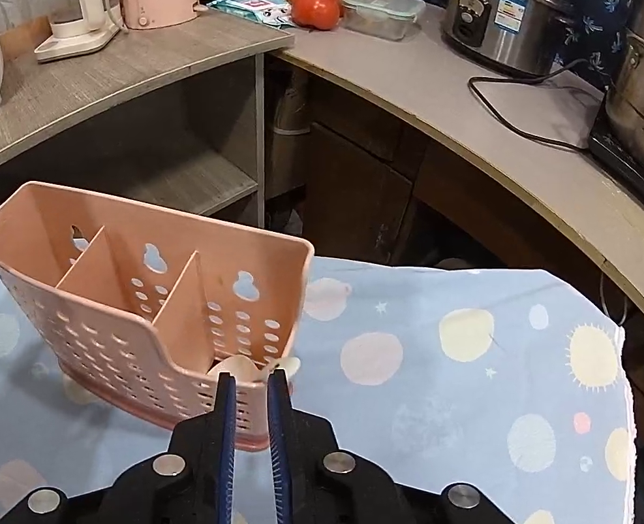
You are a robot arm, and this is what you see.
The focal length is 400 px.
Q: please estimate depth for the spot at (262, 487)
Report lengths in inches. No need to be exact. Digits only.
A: 9
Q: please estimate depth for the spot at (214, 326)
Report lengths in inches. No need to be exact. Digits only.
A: 10
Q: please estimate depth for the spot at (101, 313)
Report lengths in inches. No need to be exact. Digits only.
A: 6
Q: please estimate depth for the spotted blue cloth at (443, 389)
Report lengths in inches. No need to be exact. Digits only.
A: 11
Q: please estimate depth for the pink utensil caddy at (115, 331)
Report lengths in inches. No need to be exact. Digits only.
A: 6
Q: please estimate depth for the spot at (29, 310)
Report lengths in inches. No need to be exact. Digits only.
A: 7
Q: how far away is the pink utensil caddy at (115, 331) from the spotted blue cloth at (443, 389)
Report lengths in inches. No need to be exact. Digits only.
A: 9
